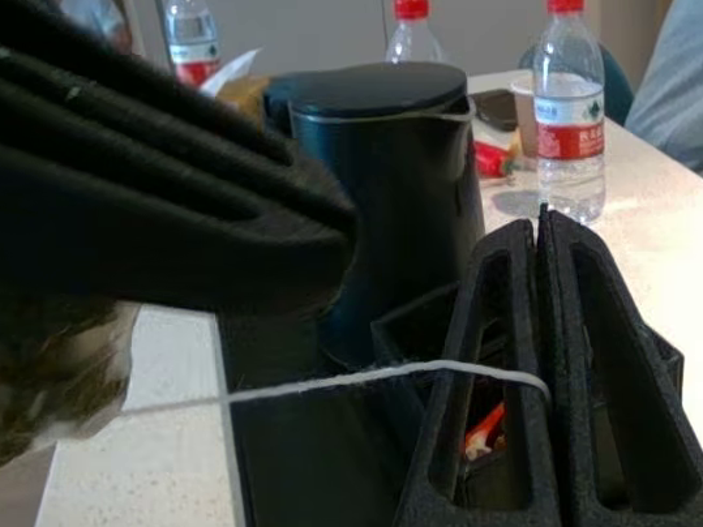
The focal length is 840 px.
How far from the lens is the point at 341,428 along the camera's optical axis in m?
0.533

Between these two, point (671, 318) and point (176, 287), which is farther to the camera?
point (671, 318)

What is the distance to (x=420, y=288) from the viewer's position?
0.561 metres

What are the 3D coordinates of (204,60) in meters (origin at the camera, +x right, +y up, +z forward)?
(-0.190, 0.270, 1.164)

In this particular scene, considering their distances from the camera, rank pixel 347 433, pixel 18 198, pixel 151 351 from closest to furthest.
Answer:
pixel 18 198 < pixel 347 433 < pixel 151 351

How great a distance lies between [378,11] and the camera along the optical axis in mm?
2141

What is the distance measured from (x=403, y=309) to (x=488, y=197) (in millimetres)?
354

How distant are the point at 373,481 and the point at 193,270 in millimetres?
407

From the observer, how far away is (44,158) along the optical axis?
9.8 cm

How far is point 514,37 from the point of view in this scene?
222.5cm

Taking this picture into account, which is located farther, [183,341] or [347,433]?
[183,341]

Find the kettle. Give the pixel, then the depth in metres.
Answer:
(388, 181), 0.528 metres

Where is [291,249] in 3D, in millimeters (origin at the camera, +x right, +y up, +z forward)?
(-6, 1, 96)

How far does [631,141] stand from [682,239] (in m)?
0.283

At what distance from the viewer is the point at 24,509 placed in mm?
1836

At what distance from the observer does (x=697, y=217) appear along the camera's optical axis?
74.1 centimetres

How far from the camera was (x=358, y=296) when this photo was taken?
57.1 cm

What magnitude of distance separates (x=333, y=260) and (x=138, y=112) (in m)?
0.028
